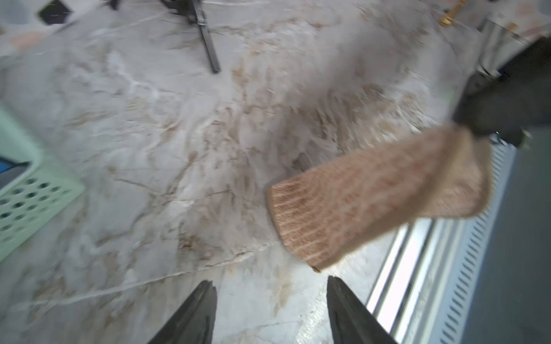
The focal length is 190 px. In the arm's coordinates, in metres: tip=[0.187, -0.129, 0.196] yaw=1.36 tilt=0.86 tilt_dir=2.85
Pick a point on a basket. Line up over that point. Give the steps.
Basket: at (46, 181)
Going straight down, the gripper lands at: (260, 271)
Gap right in the picture ~ -0.250 m
Gap up in the picture ~ 0.093 m
Picture right, in the arm's axes = (cos(yaw), sin(yaw)) = (cos(1.36), sin(1.36)) = (0.209, 0.978)
Picture up, in the arm's axes = (-sin(yaw), cos(yaw)) = (-0.978, 0.209)
Move = gap right * picture right + gap up * picture up = -0.250 * (0.209, 0.978) + 0.093 * (-0.978, 0.209) = (-0.143, -0.225) m
New position = tip + move = (0.187, -0.129) + (-0.143, -0.225) = (0.044, -0.354) m
Length of the move = sqrt((-0.143)**2 + (-0.225)**2) = 0.267 m
Lined up before the move (within 0.02 m)? 0.267 >= 0.02, so no
